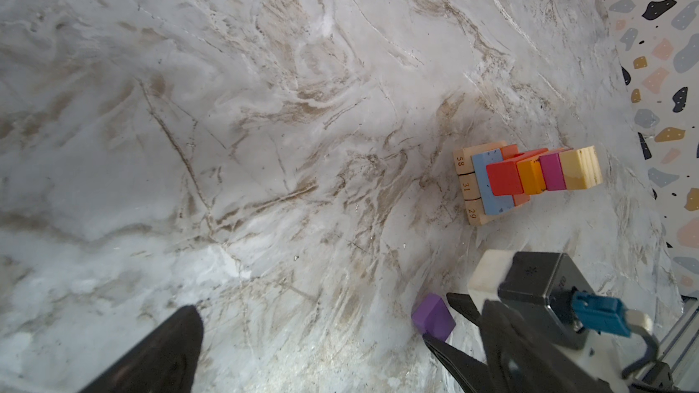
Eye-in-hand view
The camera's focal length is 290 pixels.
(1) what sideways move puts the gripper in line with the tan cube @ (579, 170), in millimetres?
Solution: Right: 188 millimetres.
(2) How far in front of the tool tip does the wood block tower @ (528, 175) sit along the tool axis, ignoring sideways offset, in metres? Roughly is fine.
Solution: Around 0.16 metres.
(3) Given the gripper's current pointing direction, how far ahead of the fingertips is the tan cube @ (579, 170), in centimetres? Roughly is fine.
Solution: Around 14 centimetres.
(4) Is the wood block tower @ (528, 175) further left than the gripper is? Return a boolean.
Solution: False
